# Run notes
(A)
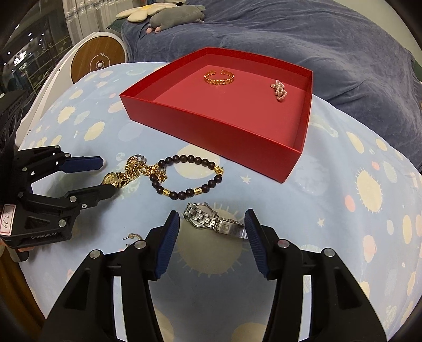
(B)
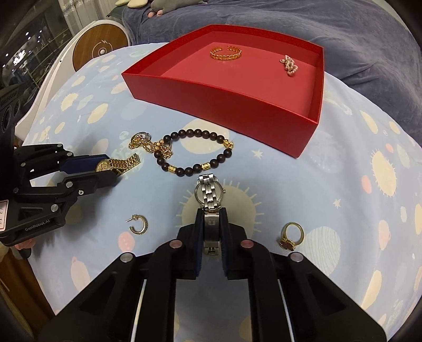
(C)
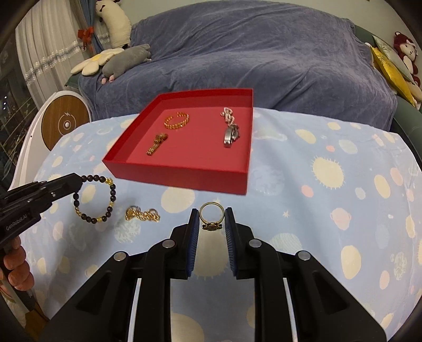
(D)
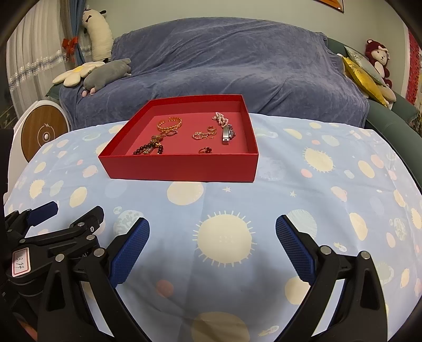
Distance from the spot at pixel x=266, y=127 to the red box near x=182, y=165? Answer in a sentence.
The real-world distance between the red box near x=182, y=165 and the spot at pixel x=266, y=127 is approximately 0.216 metres.
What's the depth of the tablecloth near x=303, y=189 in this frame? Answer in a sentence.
The range from the camera to the tablecloth near x=303, y=189 is 0.208 metres.
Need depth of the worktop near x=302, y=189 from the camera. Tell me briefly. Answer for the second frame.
The camera depth at the worktop near x=302, y=189 is 0.128 metres.
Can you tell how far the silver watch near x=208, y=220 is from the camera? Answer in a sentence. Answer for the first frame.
The range from the camera to the silver watch near x=208, y=220 is 0.137 metres.
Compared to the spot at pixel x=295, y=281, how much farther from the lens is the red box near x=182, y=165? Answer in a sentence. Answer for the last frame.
The red box near x=182, y=165 sits deeper in the scene than the spot at pixel x=295, y=281, by 0.088 metres.
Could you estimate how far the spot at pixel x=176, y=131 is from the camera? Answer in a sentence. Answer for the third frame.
The camera depth at the spot at pixel x=176, y=131 is 0.334 metres.
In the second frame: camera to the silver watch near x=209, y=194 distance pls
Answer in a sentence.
The silver watch near x=209, y=194 is at a depth of 0.129 metres.
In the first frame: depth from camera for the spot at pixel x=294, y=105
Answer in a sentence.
The camera is separated from the spot at pixel x=294, y=105 by 0.229 metres.
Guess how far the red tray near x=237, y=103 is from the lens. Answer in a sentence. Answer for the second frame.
The red tray near x=237, y=103 appears at a camera distance of 0.125 metres.
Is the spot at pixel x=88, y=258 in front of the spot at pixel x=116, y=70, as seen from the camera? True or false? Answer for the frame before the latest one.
true
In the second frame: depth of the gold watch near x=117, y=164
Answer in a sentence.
The gold watch near x=117, y=164 lies at roughly 0.147 metres from the camera.
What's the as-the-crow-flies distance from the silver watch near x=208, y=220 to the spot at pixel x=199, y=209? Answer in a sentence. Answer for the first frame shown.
The straight-line distance between the silver watch near x=208, y=220 and the spot at pixel x=199, y=209 is 0.012 metres.
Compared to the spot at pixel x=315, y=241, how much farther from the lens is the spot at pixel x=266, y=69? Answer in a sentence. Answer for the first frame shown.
Taking the spot at pixel x=315, y=241 as the reference, the spot at pixel x=266, y=69 is farther away by 0.151 metres.
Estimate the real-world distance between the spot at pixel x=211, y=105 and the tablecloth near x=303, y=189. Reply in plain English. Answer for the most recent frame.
Straight-line distance, the spot at pixel x=211, y=105 to the tablecloth near x=303, y=189: 0.292 metres.
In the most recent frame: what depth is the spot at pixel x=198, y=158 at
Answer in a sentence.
The distance from the camera to the spot at pixel x=198, y=158 is 0.199 metres.
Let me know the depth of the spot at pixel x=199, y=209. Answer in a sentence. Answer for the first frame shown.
Relative to the camera, the spot at pixel x=199, y=209 sits at a depth of 0.141 metres.
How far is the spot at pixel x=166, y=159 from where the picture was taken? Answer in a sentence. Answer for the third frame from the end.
The estimated depth of the spot at pixel x=166, y=159 from the camera is 0.156 metres.
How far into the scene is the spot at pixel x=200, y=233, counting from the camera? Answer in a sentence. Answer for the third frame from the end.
The spot at pixel x=200, y=233 is at a depth of 0.093 metres.
